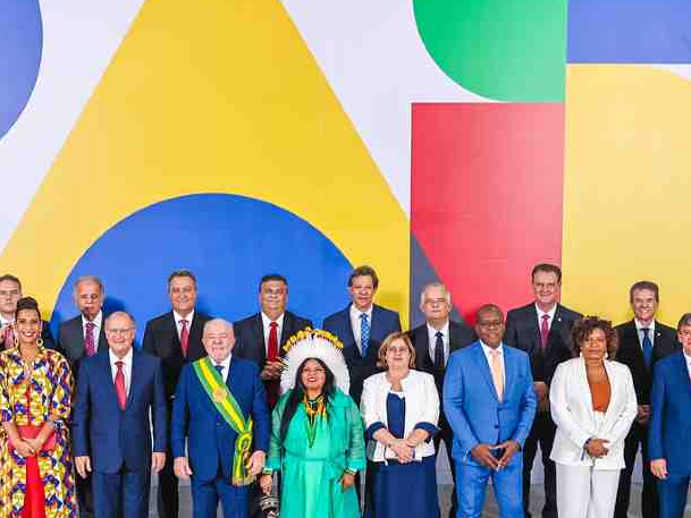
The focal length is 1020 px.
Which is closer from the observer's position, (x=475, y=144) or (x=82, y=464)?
(x=82, y=464)

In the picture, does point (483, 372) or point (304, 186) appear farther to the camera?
point (304, 186)

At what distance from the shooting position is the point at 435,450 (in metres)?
5.10

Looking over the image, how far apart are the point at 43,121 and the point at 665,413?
153 inches

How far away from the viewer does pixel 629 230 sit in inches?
256

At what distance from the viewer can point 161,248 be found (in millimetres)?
6330

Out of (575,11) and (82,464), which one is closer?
(82,464)

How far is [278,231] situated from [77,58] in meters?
1.64

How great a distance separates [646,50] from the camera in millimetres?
6323

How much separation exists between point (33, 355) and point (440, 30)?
3.12 meters

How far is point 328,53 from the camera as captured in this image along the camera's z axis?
20.4ft

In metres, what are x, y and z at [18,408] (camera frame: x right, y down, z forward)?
(-1.55, 0.71, 4.81)

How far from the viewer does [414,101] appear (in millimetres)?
6292

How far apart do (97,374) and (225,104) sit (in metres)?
2.06

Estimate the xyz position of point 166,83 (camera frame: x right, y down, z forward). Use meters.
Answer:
(-1.10, -1.08, 6.16)

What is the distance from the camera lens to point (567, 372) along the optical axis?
5.23 metres

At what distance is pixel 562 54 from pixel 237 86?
6.56 ft

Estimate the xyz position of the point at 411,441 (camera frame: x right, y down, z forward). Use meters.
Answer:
(0.30, 0.86, 4.98)

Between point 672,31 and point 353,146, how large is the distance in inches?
81.2

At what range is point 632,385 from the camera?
524cm

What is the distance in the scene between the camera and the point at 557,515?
553cm
